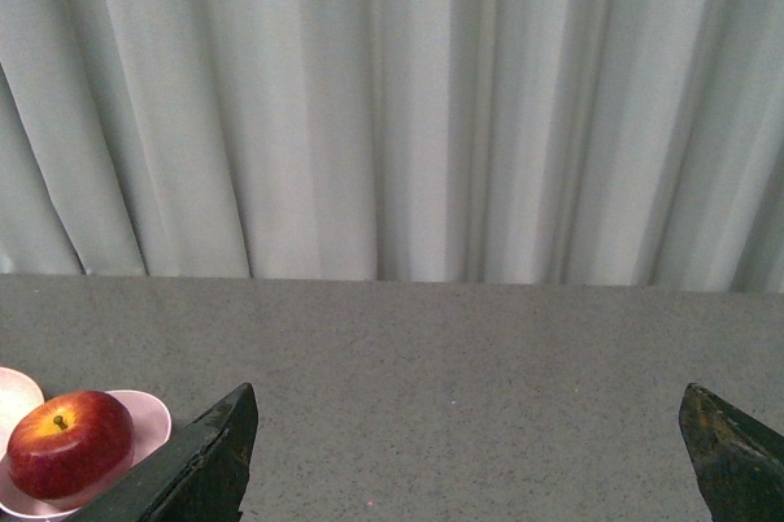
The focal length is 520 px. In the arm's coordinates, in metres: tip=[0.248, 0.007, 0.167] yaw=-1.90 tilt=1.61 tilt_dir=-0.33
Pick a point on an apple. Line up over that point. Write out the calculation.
Apple: at (69, 444)
Spot straight below the gripper: below the picture
Error right in the picture ≈ -0.257 m
Error up in the picture ≈ 0.186 m
Picture right, in the arm's axes = (cos(yaw), sin(yaw)) = (cos(-1.90), sin(-1.90)) = (-0.323, -0.946)
Picture up, in the arm's axes = (-sin(yaw), cos(yaw)) = (0.946, -0.323)
Move = error right × picture right + error up × picture up = -0.257 × (-0.323, -0.946) + 0.186 × (0.946, -0.323) = (0.259, 0.183) m
Goal = tip + move = (0.248, 0.007) + (0.259, 0.183) = (0.507, 0.190) m
Distance to move = √(0.259² + 0.183²) = 0.317 m
Lined up before the move (within 0.02 m)? 0.317 ≥ 0.02, so no
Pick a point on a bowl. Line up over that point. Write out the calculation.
Bowl: at (147, 420)
Spot straight below the gripper: below the picture
Error right in the picture ≈ -0.243 m
Error up in the picture ≈ 0.253 m
Picture right, in the arm's axes = (cos(yaw), sin(yaw)) = (cos(-1.90), sin(-1.90)) = (-0.323, -0.946)
Picture up, in the arm's axes = (-sin(yaw), cos(yaw)) = (0.946, -0.323)
Move = error right × picture right + error up × picture up = -0.243 × (-0.323, -0.946) + 0.253 × (0.946, -0.323) = (0.318, 0.148) m
Goal = tip + move = (0.248, 0.007) + (0.318, 0.148) = (0.566, 0.155) m
Distance to move = √(0.318² + 0.148²) = 0.351 m
Lined up before the move (within 0.02 m)? 0.351 ≥ 0.02, so no
